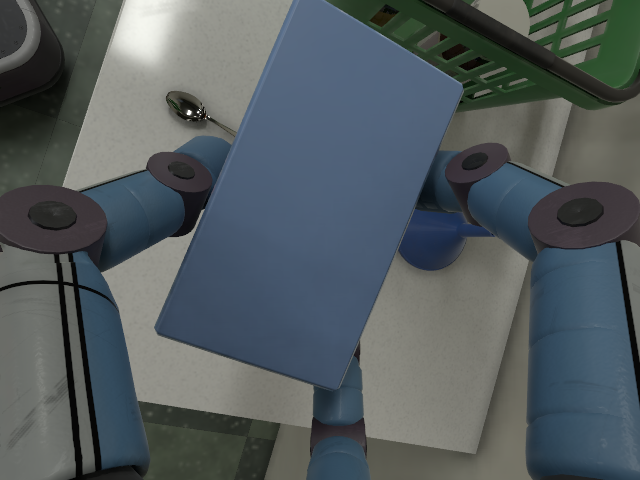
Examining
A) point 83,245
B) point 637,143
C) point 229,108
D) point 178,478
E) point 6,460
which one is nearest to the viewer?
point 6,460

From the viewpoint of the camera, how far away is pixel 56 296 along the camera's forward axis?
0.059m

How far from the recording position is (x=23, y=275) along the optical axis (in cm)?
6.0

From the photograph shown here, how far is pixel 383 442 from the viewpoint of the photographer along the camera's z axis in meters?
0.811

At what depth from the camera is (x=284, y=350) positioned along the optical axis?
98 millimetres

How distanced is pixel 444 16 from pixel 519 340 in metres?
0.472

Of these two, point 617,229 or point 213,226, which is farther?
point 213,226

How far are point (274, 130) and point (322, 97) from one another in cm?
1.4

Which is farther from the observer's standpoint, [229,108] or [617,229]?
[229,108]

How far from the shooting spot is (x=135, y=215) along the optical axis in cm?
8.2

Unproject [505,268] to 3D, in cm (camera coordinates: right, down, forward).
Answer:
(27.8, 4.3, 58.3)

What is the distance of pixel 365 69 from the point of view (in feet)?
0.318

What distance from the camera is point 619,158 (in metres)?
0.509

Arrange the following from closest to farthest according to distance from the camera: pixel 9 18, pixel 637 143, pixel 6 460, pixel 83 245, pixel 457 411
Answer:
pixel 6 460
pixel 83 245
pixel 637 143
pixel 457 411
pixel 9 18

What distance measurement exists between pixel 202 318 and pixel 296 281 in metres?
0.024

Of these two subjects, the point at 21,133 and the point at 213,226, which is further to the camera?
the point at 21,133

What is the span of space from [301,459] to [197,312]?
49.46 inches

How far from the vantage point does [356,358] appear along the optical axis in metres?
0.142

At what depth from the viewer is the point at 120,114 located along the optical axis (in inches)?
16.77

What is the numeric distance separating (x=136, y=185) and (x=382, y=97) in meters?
0.063

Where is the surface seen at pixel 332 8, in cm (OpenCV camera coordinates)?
(0.3, -5.6, 9.4)

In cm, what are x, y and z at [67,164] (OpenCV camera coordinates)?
(-78.0, -23.3, 120.3)

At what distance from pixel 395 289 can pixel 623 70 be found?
0.331 metres
